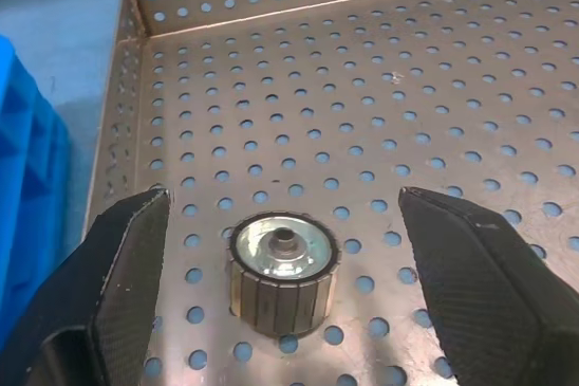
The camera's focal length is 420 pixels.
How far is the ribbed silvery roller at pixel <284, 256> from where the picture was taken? Roughly 5.1in.
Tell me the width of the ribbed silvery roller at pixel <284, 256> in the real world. Just about 1.3in.
